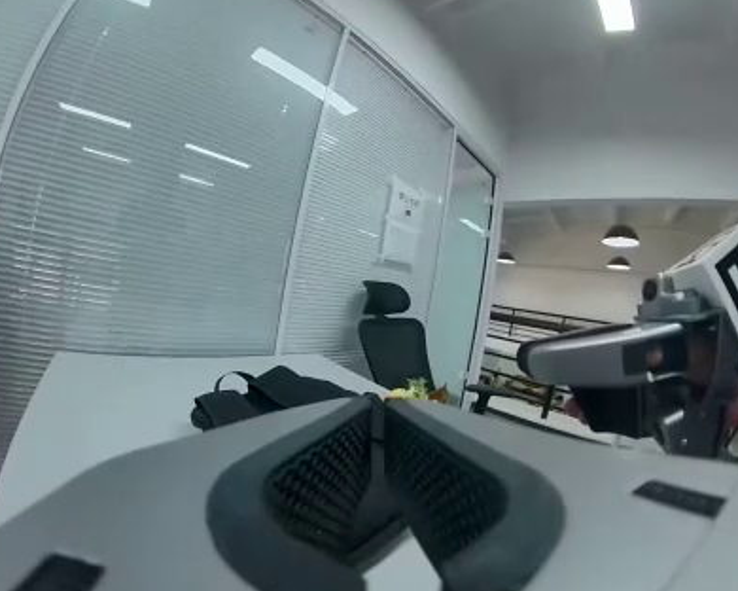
Checking: how far is the spot at pixel (156, 391) from my camera right now in meters?
=> 0.64
What's the distance to the spot at pixel (581, 116) from the camera position in meters?
=> 2.08
What's the depth of the spot at pixel (436, 268) in this frame in meters?
=> 1.94
Estimate, in the real 3D scene, the distance from the spot at pixel (436, 268) to the spot at pixel (192, 381). Answer in meters.
=> 1.60
